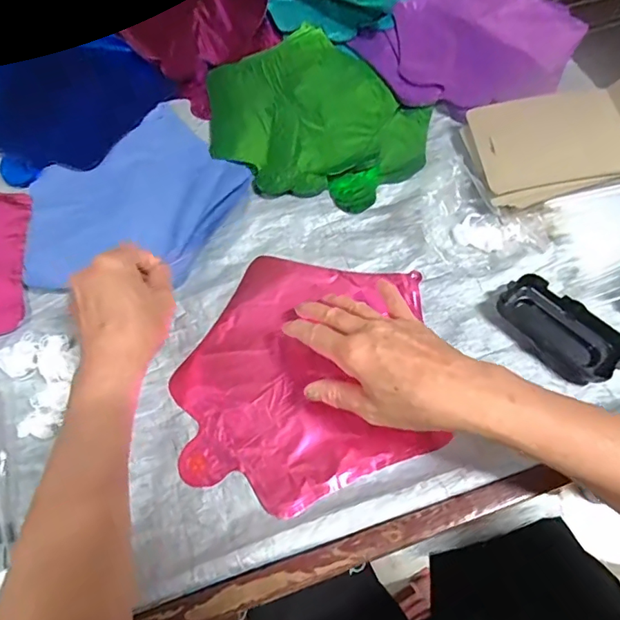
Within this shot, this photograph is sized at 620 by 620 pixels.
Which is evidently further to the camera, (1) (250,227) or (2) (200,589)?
(1) (250,227)

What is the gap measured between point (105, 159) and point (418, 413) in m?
0.451

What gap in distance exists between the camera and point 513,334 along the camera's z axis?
1.469ft

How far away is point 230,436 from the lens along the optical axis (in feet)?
1.356

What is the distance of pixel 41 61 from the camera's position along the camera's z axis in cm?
60.1

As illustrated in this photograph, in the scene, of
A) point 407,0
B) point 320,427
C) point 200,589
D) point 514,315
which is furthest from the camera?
point 407,0

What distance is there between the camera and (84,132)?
575mm

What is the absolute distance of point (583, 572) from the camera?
1.677 feet

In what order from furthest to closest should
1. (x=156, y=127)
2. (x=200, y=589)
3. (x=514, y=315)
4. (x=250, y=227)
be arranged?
(x=156, y=127), (x=250, y=227), (x=514, y=315), (x=200, y=589)

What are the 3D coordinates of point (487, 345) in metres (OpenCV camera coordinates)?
(0.165, 0.033, 0.449)

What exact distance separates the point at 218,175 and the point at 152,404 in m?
0.258

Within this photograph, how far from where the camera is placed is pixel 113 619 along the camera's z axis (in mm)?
281

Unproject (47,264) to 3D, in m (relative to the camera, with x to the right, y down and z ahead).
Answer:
(-0.266, -0.046, 0.489)

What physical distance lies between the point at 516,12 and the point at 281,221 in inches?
17.53

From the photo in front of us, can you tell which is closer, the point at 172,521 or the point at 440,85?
the point at 172,521

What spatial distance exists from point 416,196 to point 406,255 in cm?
7.4

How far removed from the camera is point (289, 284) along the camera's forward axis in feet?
1.578

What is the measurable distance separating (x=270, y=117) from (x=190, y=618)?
50.2cm

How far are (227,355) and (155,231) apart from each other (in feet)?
0.545

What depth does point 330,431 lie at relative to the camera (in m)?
0.416

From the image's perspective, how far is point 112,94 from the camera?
60.1 centimetres

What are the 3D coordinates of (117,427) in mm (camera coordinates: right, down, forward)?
(-129, 79, 323)

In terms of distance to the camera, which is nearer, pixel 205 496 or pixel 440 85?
pixel 205 496
